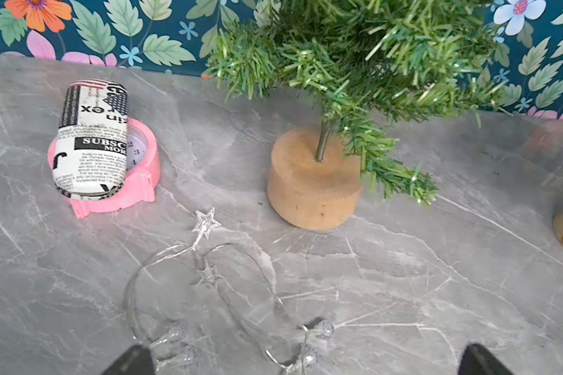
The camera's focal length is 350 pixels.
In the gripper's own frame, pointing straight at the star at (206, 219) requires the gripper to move down.
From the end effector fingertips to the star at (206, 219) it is 11.8 inches.
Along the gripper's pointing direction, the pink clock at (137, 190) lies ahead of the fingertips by 10.3 inches.
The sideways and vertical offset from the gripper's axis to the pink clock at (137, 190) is 7.5 inches to the left and 4.2 inches down.
